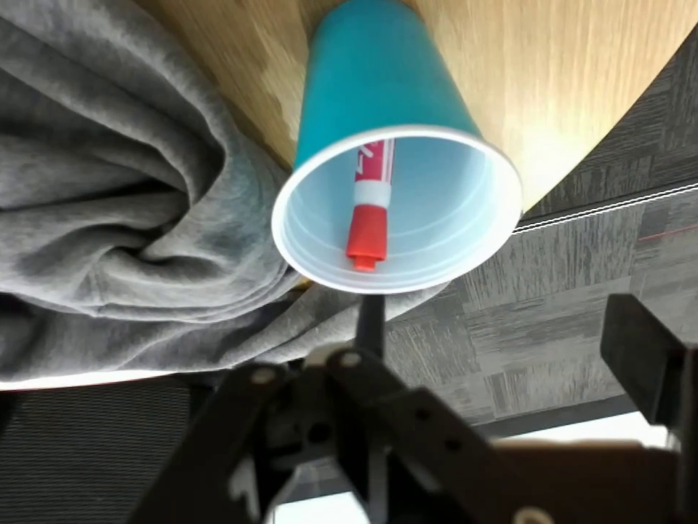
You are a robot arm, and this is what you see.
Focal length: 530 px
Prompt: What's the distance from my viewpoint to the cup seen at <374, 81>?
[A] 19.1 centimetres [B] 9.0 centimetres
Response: [A]

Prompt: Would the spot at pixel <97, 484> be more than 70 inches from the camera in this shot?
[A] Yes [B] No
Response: [B]

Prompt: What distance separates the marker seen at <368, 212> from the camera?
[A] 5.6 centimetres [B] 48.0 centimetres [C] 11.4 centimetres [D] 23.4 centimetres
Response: [D]

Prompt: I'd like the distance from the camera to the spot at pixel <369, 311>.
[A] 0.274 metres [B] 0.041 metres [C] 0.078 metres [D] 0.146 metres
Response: [D]

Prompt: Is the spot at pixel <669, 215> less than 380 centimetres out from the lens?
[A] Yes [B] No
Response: [A]

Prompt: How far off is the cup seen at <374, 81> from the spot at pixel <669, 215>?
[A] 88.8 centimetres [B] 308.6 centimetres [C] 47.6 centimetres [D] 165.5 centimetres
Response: [D]

